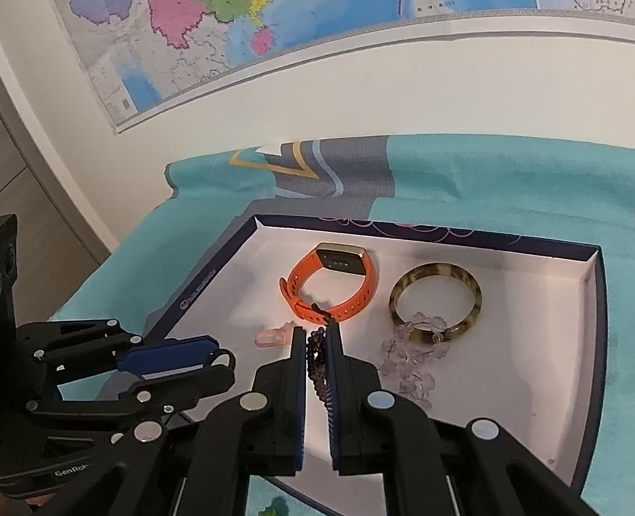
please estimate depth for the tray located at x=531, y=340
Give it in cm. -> 16.7
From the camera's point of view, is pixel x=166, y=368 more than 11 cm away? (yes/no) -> yes
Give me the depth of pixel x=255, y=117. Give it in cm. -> 40.2
